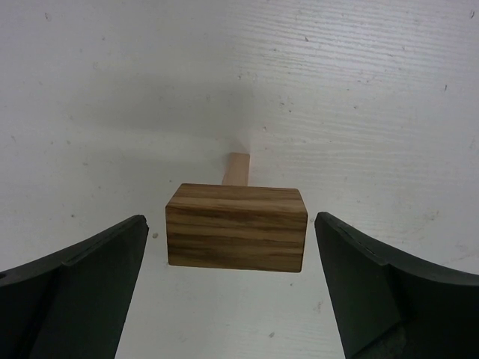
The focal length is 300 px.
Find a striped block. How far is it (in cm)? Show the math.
Position in the image: (236, 243)
Endpoints: (166, 224), (305, 231)
Size in pixels = sqrt((305 - 166)^2 + (231 - 224)^2) = 139 px
Physical size: about 5.9 cm
Distance from the camera = focal length * physical size / size in pixels = 300 * 5.9 / 139 = 12.7 cm
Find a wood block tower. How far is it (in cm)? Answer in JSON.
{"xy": [239, 168], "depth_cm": 20.1}
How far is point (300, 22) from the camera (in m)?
0.19
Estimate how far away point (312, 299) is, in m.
0.26
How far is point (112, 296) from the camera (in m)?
0.11
